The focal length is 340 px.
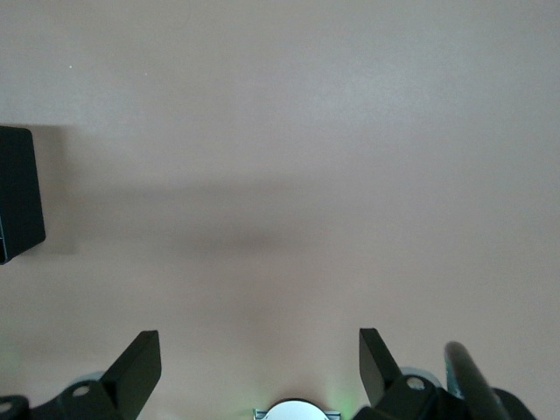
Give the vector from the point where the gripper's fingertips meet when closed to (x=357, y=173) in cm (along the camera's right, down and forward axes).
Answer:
(14.3, -12.6, 43.4)

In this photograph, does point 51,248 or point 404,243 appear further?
point 51,248

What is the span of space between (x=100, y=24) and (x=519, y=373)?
101.0 cm

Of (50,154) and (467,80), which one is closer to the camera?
(467,80)

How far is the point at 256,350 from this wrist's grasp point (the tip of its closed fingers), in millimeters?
584

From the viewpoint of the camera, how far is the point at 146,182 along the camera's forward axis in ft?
2.097

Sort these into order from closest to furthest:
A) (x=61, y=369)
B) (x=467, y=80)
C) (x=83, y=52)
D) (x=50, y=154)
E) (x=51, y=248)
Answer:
(x=467, y=80) → (x=83, y=52) → (x=50, y=154) → (x=51, y=248) → (x=61, y=369)

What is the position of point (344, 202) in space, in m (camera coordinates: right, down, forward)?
(0.112, -0.016, 0.612)

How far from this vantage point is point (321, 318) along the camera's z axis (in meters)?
0.669

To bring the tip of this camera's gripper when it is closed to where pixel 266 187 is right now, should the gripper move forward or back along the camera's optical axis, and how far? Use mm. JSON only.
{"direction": "forward", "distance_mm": 455}

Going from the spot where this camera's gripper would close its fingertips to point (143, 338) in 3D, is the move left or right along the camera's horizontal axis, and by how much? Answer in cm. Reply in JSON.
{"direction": "left", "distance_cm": 4.7}

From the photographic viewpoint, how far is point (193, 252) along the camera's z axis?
66.3 centimetres

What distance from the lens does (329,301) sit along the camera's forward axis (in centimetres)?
65.9

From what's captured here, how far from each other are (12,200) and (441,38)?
2.511 feet

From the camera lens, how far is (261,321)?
0.683 metres

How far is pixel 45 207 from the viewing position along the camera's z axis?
669mm

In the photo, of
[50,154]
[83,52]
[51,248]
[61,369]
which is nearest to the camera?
[83,52]

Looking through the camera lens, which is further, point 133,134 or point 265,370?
point 265,370

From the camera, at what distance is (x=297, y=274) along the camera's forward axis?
65.2 centimetres

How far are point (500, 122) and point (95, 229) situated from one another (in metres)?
0.764

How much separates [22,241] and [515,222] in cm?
88.0

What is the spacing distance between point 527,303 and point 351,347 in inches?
13.26

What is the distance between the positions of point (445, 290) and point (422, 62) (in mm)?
406

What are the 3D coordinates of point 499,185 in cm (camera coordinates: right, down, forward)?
(37.4, -4.5, 57.8)

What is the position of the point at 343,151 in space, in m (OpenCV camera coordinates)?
(0.107, -0.104, 0.591)

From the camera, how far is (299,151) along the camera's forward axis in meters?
0.599

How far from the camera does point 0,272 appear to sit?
71.4cm
